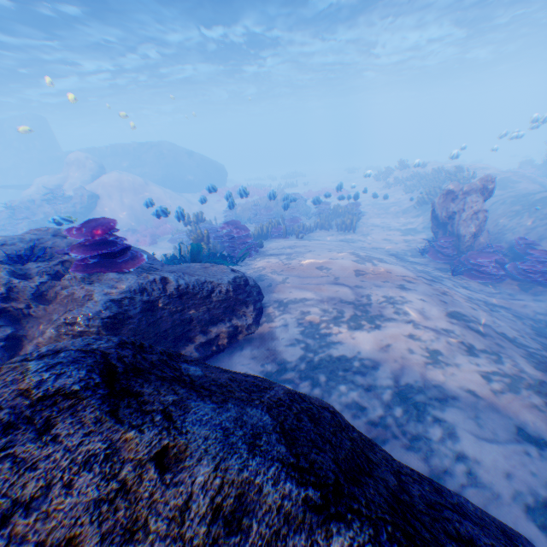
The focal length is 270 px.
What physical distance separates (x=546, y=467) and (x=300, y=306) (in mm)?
3735

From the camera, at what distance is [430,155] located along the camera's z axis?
60.2 metres

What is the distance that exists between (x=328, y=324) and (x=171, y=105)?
52476 millimetres

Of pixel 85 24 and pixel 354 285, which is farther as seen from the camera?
pixel 85 24

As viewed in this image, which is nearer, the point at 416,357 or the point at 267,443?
the point at 267,443

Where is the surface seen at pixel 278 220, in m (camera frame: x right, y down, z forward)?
(0.24, -2.69, 13.98)

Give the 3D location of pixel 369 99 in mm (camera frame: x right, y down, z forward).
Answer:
(22039, -39865, 62688)

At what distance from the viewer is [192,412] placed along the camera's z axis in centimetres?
128

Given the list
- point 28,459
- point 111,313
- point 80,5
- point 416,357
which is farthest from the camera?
point 80,5

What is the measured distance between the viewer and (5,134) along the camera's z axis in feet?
109

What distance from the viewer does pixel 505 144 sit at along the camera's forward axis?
228ft

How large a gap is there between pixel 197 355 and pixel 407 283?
4.71 metres

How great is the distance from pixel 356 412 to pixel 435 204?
389 inches

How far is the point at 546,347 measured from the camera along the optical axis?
5277mm

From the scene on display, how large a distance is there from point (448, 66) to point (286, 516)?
177ft

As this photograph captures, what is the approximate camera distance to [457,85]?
5556 centimetres

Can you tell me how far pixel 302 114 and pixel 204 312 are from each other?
8846 centimetres

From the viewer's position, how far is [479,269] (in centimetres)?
866

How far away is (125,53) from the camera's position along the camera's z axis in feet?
72.5

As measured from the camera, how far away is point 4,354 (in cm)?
332

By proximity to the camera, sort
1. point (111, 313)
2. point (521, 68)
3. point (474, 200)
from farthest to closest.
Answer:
point (521, 68) → point (474, 200) → point (111, 313)

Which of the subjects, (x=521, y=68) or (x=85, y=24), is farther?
(x=521, y=68)

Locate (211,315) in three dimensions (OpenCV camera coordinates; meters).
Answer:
(-1.02, 0.70, 4.52)
